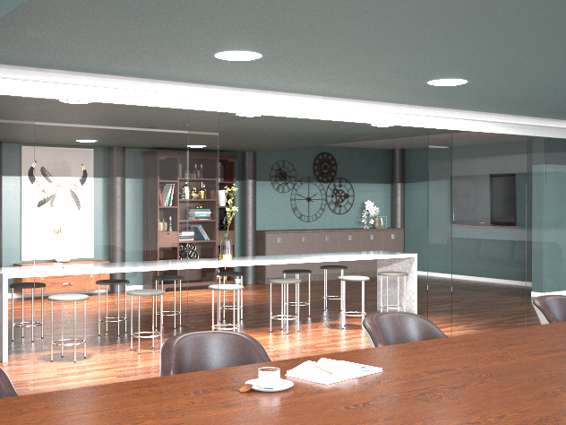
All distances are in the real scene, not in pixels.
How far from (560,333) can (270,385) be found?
5.32ft

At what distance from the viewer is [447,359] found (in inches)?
112

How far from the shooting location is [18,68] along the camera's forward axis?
4.48 m

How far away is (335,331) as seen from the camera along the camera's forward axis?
7.84 m

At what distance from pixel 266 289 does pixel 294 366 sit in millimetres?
8902

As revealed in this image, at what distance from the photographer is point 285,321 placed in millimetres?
8460

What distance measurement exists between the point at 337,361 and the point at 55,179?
8.76ft

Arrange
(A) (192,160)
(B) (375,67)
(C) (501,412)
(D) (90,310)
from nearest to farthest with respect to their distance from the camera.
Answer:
(C) (501,412) → (B) (375,67) → (D) (90,310) → (A) (192,160)

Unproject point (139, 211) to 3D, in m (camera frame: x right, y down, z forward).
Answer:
(-0.92, -0.01, 5.03)

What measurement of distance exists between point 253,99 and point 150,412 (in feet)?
11.9

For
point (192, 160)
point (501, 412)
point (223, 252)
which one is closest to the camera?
point (501, 412)

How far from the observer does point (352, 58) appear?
14.0 ft

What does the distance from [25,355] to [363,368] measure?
2.66 meters

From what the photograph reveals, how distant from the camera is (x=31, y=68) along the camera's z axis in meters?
4.52

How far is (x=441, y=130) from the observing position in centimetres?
666

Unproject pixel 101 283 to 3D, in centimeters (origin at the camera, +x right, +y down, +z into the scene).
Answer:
(-112, 44, 489)

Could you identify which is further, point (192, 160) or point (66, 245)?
point (192, 160)

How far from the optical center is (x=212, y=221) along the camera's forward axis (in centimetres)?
537

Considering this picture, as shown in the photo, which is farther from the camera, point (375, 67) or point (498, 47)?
point (375, 67)

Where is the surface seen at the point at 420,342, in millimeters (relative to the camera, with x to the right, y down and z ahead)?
(546, 519, 3183)

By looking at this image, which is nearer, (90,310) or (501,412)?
(501,412)

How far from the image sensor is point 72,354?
4.78 meters

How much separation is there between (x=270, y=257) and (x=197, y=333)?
16.6 feet
